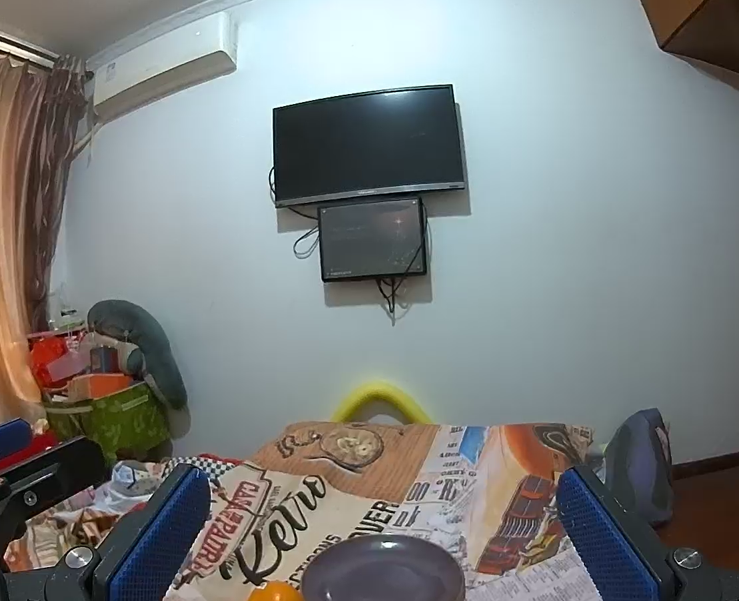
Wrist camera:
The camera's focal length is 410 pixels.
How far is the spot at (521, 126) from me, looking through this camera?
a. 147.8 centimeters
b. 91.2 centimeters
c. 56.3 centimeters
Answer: a
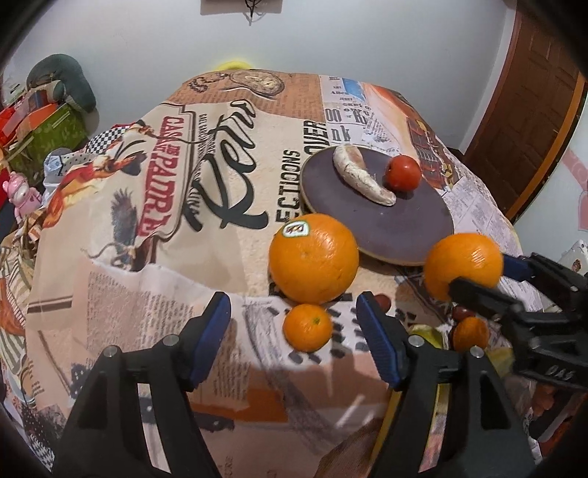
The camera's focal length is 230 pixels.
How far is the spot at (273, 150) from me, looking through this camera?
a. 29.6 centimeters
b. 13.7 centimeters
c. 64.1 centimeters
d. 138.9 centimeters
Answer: a
